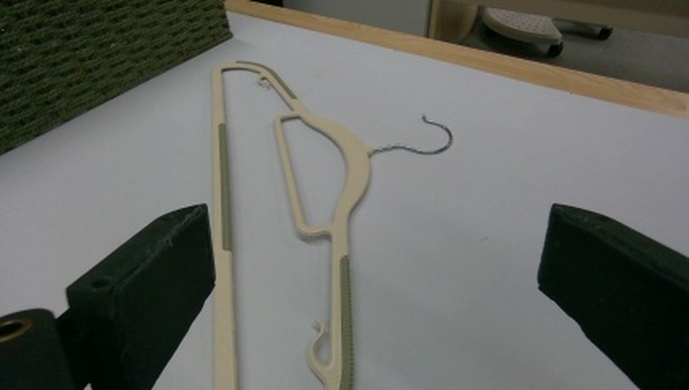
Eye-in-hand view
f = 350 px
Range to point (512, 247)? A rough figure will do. approx. 23 centimetres
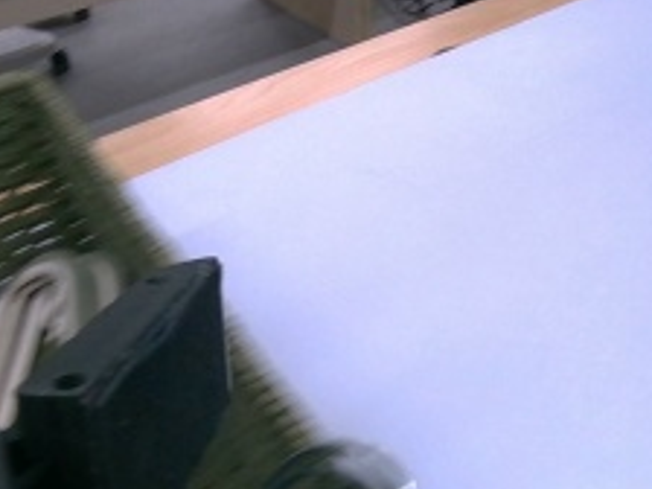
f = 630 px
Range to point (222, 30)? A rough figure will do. approx. 201 centimetres
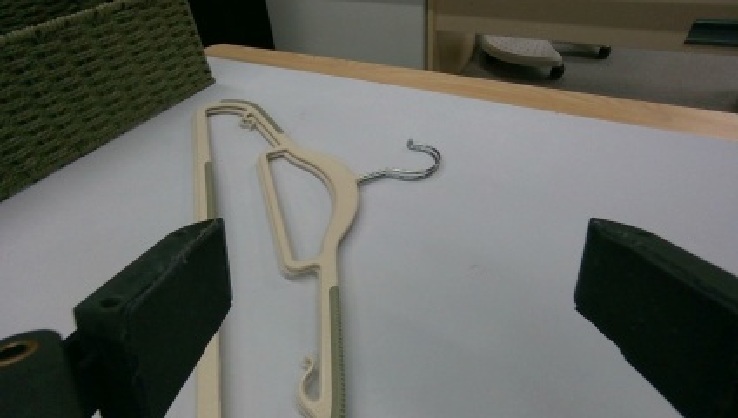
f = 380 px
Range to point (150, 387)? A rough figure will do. approx. 6 centimetres
